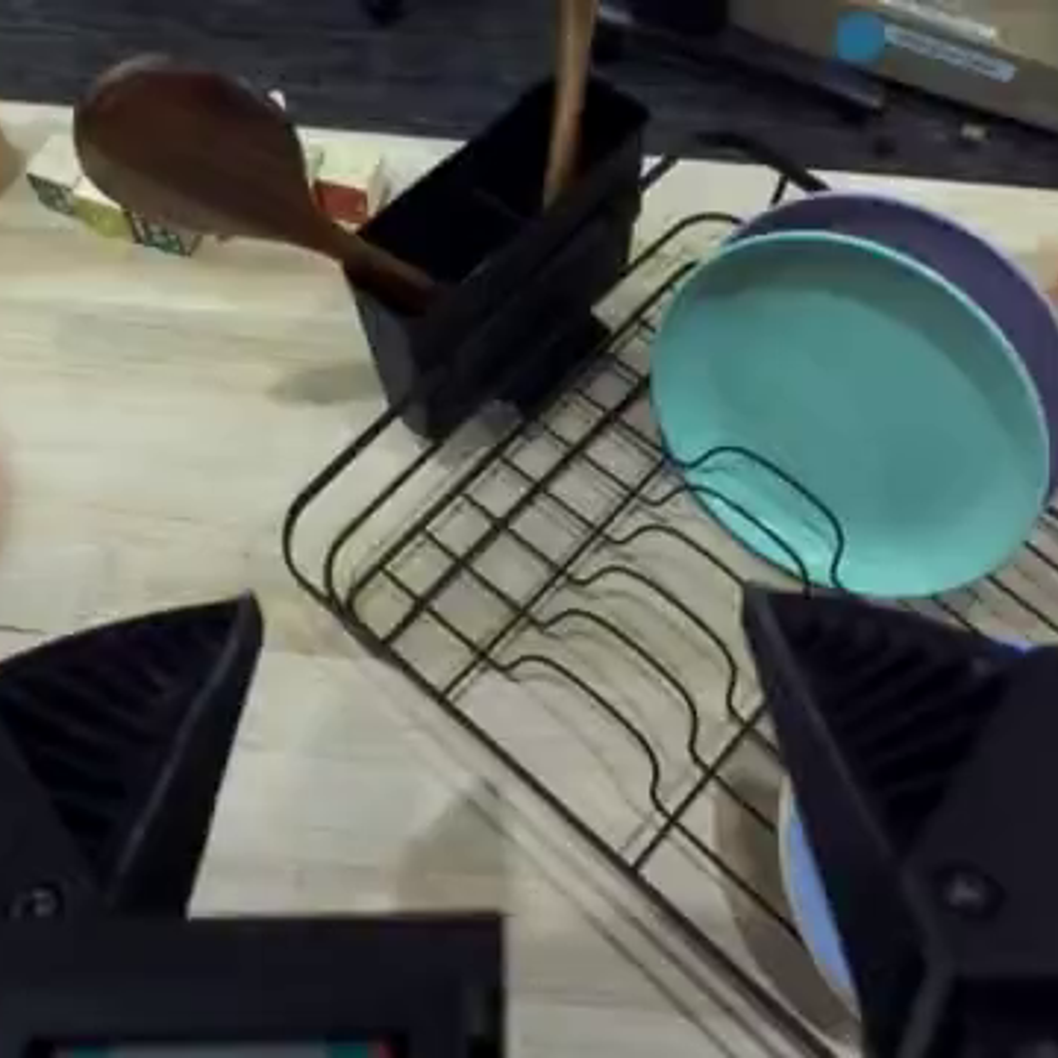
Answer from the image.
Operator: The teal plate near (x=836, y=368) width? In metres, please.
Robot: 0.173 metres.
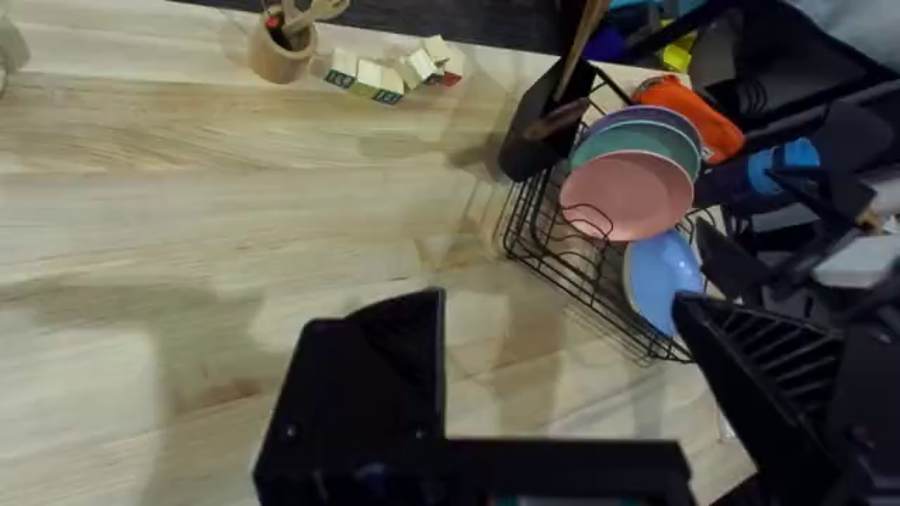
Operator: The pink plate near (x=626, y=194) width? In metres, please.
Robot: 0.175 metres.
